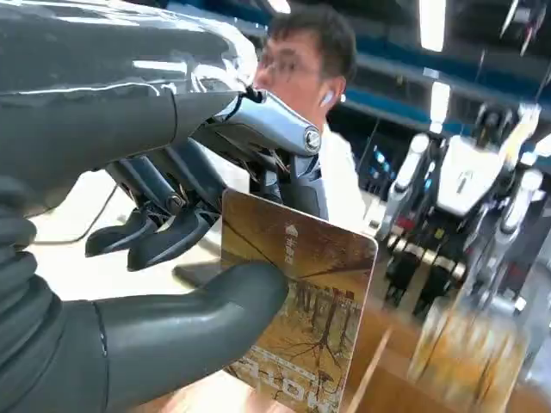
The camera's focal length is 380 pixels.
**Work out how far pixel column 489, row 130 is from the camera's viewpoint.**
196 cm

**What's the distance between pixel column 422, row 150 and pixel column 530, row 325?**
192 cm

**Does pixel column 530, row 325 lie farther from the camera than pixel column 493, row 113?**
Yes

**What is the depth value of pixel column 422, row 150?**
206 cm

